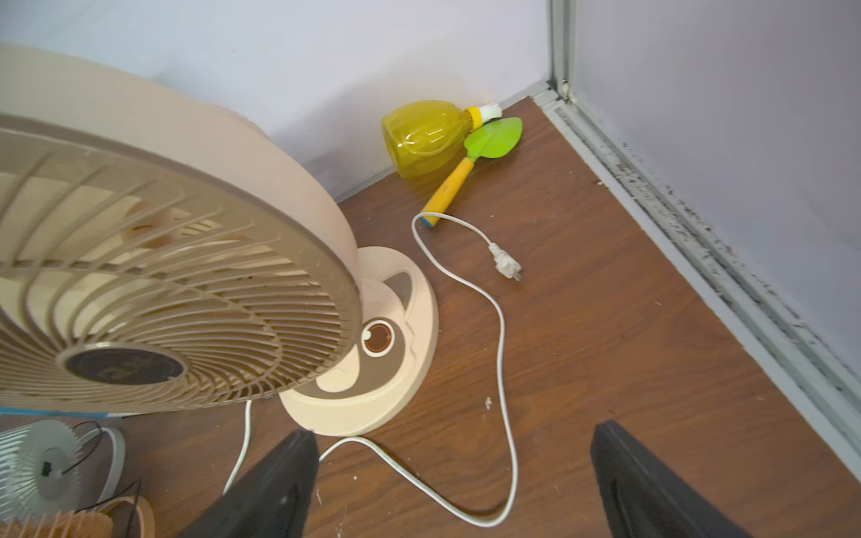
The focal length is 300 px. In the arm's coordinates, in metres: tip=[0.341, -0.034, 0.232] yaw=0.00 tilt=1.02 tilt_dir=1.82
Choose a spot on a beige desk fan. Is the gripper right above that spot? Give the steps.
Beige desk fan: at (193, 286)
Where the gripper would land: (530, 449)
Error right in the picture ≈ -0.104 m
Error up in the picture ≈ 0.055 m
Picture right, in the arm's axes = (cos(yaw), sin(yaw)) = (cos(0.00), sin(0.00)) = (1.000, 0.000)
Picture up, in the arm's axes = (-sin(yaw), cos(yaw)) = (0.000, 1.000)
Move = error right · picture right + error up · picture up = -0.104 · (1.000, 0.000) + 0.055 · (0.000, 1.000) = (-0.104, 0.055) m
New position = tip + move = (0.341, -0.034) + (-0.104, 0.055) = (0.237, 0.021) m
Length of the move = √((-0.104)² + 0.055²) = 0.118 m
Lined up (within 0.02 m)? 0.118 ≥ 0.02, so no
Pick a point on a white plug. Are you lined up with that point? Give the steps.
White plug: at (506, 264)
Where the gripper would land: (530, 449)
Error right in the picture ≈ 0.000 m
Error up in the picture ≈ 0.168 m
Picture right, in the arm's axes = (cos(yaw), sin(yaw)) = (cos(0.00), sin(0.00)) = (1.000, 0.000)
Picture up, in the arm's axes = (-sin(yaw), cos(yaw)) = (0.000, 1.000)
Move = error right · picture right + error up · picture up = 0.000 · (1.000, 0.000) + 0.168 · (0.000, 1.000) = (0.000, 0.168) m
New position = tip + move = (0.341, -0.034) + (0.000, 0.168) = (0.341, 0.134) m
Length of the move = √(0.000² + 0.168²) = 0.168 m
Lined up (within 0.02 m)? 0.168 ≥ 0.02, so no
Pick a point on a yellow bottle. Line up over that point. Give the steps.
Yellow bottle: at (426, 129)
Where the gripper would land: (530, 449)
Error right in the picture ≈ -0.080 m
Error up in the picture ≈ 0.349 m
Picture right, in the arm's axes = (cos(yaw), sin(yaw)) = (cos(0.00), sin(0.00)) = (1.000, 0.000)
Picture up, in the arm's axes = (-sin(yaw), cos(yaw)) = (0.000, 1.000)
Move = error right · picture right + error up · picture up = -0.080 · (1.000, 0.000) + 0.349 · (0.000, 1.000) = (-0.080, 0.349) m
New position = tip + move = (0.341, -0.034) + (-0.080, 0.349) = (0.261, 0.315) m
Length of the move = √((-0.080)² + 0.349²) = 0.358 m
Lined up to begin with (within 0.02 m)? 0.358 ≥ 0.02, so no
